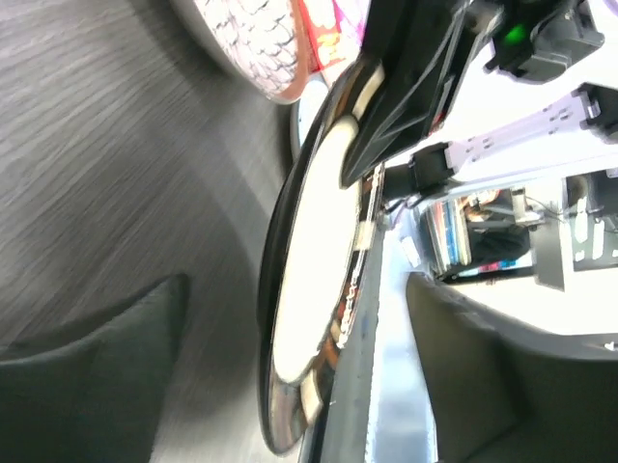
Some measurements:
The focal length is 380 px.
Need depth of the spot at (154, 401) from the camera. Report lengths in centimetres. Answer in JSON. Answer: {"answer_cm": 11.3}
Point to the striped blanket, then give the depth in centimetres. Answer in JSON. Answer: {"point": null, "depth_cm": null}
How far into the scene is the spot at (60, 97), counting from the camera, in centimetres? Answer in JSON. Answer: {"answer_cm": 16.7}
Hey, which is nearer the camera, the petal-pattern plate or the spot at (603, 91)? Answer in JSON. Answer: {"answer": "petal-pattern plate"}
